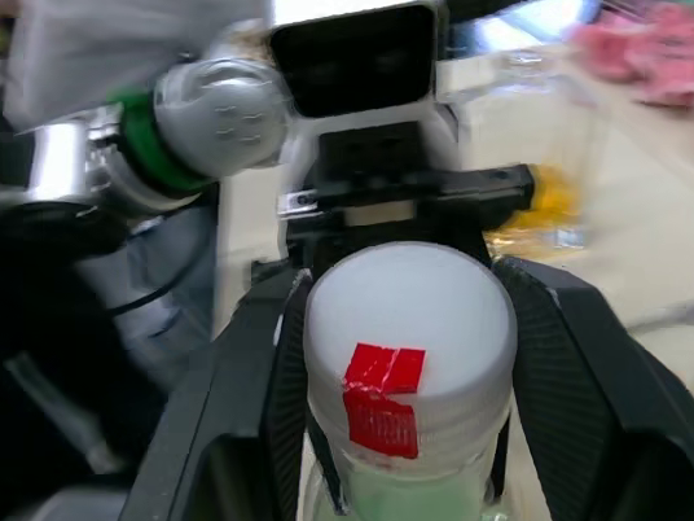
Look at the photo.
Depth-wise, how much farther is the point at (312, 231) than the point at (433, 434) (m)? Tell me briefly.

I'd say 0.06 m.

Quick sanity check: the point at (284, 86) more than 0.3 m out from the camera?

no

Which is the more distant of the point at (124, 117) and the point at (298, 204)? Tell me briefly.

Farther: the point at (124, 117)

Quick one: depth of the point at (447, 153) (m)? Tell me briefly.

Maybe 0.15 m.

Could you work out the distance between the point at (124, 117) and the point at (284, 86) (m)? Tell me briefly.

About 0.16 m apart.

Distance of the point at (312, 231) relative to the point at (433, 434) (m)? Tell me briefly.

About 0.08 m apart.

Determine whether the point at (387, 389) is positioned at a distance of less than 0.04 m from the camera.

no

